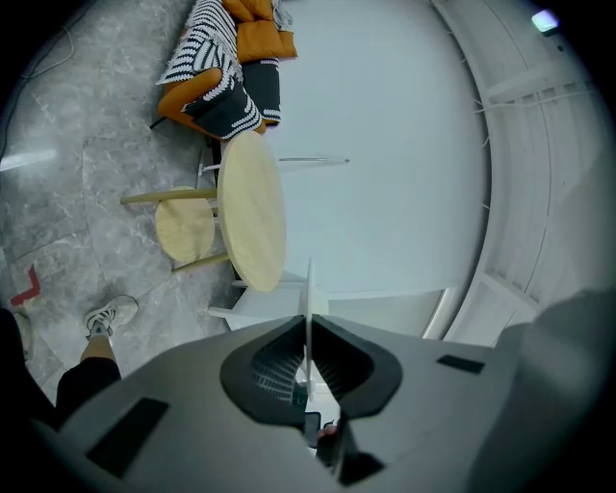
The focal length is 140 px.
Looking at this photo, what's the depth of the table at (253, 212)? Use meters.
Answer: 0.390
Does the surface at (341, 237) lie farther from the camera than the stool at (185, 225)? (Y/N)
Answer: Y
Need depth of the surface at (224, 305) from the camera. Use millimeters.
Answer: 1147
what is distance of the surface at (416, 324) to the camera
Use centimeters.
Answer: 150.8
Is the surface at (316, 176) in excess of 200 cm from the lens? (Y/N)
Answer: N
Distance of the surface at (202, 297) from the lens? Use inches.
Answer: 35.8
